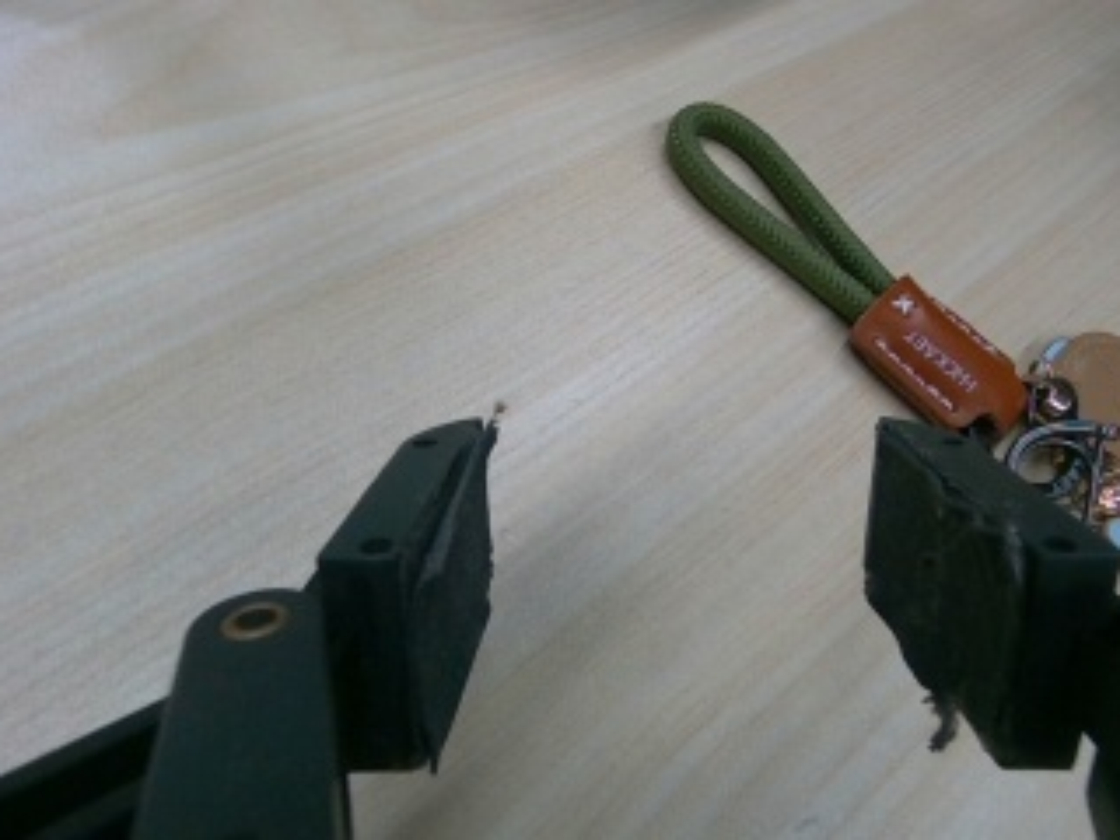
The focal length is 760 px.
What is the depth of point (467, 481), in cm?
8.3
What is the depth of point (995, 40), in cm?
25.6
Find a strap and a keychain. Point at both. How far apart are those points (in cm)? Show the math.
Strap: at (817, 250), depth ≈ 18.7 cm
Keychain: at (1118, 449), depth ≈ 17.3 cm
Gap in the image plane ≈ 8.2 cm
Depth gap = 18.7 - 17.3 = 1.4 cm
Distance = √(gap in the image plane² + depth gap²) = √(8.2² + 1.4²) = 8.3 cm
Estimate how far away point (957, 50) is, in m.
0.246
